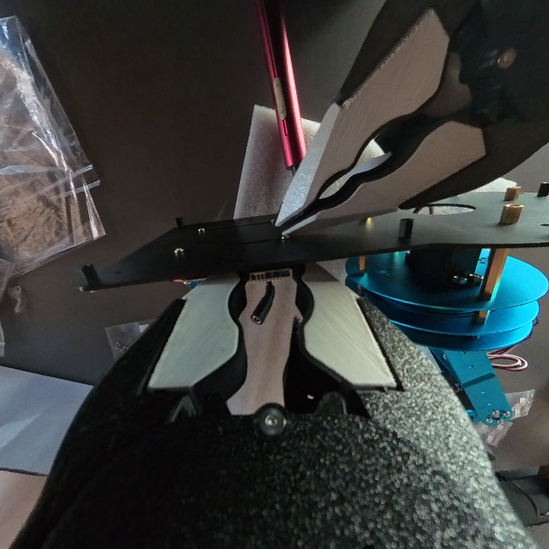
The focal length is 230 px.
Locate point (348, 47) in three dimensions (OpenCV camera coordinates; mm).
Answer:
(66, -201, 204)

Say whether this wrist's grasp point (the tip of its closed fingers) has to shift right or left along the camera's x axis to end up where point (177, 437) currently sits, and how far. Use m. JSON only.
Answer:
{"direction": "left", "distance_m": 0.020}

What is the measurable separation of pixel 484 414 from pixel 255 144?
313mm

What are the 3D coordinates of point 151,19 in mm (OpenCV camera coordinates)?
(-99, -204, 185)

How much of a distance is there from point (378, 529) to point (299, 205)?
0.380ft

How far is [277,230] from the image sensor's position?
15.8cm

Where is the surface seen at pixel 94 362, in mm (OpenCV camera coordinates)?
(-184, 90, 235)

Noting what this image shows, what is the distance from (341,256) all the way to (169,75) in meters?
0.218

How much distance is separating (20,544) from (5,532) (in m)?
0.282

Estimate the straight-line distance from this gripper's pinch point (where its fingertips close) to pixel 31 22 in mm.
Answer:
258

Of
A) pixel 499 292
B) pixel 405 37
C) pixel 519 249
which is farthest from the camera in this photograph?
pixel 519 249

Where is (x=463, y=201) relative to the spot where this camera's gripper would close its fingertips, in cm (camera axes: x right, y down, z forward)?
(13.3, -3.6, 0.9)

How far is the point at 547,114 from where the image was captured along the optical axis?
0.310 ft

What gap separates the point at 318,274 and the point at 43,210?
24.9 centimetres

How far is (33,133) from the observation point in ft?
0.621

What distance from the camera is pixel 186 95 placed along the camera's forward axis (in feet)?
0.650

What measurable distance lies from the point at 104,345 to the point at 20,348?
0.247 feet

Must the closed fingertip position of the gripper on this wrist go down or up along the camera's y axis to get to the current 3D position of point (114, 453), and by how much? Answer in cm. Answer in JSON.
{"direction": "down", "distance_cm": 5.4}

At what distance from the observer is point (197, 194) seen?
215 millimetres

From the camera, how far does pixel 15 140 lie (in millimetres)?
189

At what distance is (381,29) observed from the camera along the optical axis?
8.6 cm

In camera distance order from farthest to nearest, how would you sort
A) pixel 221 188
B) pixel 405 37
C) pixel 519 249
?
pixel 519 249 > pixel 221 188 > pixel 405 37

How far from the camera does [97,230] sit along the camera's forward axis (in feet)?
0.689

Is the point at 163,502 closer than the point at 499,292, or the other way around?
the point at 163,502

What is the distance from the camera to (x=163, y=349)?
0.239ft

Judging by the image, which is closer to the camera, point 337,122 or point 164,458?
point 164,458
